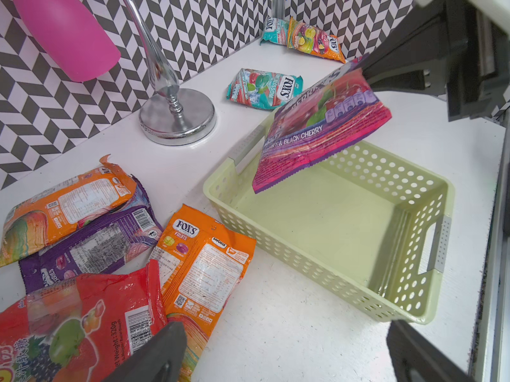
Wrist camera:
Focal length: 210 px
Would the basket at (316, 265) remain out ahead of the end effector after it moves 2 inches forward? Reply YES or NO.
YES
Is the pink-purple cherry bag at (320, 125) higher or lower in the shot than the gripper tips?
higher
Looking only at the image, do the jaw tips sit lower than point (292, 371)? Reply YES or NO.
NO
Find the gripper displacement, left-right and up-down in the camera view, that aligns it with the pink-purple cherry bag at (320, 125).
2 inches right and 2 inches up
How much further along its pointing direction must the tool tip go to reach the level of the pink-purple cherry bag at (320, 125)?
6 inches
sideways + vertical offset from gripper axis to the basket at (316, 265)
2 inches right and 3 inches down
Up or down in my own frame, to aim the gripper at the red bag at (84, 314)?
down
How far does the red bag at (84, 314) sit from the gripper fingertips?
9 inches
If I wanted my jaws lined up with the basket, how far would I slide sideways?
2 inches right
